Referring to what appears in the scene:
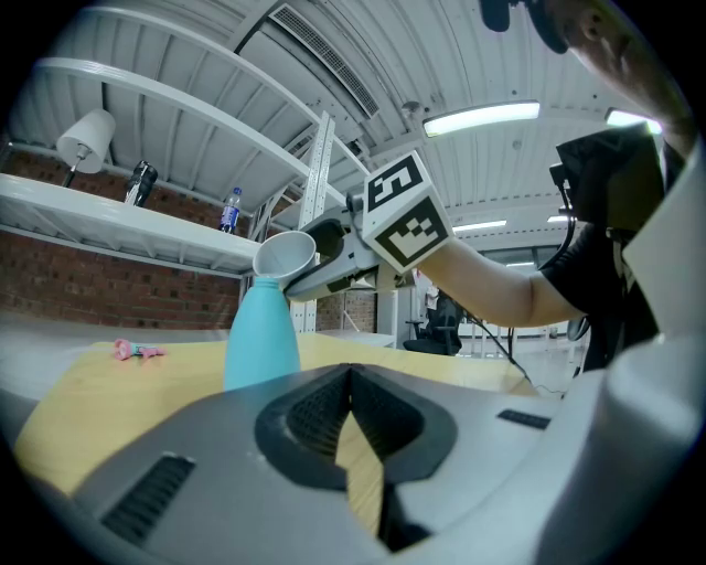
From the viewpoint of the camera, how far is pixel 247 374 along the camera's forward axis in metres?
0.125

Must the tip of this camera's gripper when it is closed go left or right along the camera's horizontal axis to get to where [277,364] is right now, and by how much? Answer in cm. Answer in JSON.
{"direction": "left", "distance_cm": 7.7}

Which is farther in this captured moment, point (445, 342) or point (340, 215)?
point (445, 342)

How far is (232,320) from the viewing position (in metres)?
0.903

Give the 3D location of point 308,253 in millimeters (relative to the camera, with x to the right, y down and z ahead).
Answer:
(-57, -39, 211)

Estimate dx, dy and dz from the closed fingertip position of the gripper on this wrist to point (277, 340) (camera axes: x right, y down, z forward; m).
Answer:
(-0.077, -0.001, 0.032)

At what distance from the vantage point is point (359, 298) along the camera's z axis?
2.130 metres

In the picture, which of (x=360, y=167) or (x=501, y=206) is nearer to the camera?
(x=360, y=167)

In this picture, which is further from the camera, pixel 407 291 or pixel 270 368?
pixel 407 291

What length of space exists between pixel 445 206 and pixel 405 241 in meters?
3.599

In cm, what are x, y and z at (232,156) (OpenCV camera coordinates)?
(-51.2, -54.4, 51.7)

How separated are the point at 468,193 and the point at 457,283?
3.303m

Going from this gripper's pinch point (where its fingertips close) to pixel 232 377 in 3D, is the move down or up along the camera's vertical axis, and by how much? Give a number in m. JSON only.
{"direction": "down", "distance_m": 0.036}

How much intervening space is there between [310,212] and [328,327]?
1.211 metres

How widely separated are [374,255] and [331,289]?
0.063m

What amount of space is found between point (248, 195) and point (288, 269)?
0.903m

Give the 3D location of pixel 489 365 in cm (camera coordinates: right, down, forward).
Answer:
(27.3, 16.5, 25.8)

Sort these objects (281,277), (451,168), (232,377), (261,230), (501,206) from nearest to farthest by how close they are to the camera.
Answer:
(232,377), (281,277), (261,230), (451,168), (501,206)

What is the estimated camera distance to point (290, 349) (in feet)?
0.498

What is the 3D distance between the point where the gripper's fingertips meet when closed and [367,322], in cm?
224.5

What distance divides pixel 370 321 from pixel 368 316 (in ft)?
0.298

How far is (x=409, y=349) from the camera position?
1.718 metres

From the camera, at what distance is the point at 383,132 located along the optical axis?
5.180ft

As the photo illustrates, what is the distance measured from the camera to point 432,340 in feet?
5.592

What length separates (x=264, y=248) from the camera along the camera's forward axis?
198 millimetres

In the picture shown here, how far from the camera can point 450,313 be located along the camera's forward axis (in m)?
1.700

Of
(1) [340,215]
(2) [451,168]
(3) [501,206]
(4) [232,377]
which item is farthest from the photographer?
(3) [501,206]
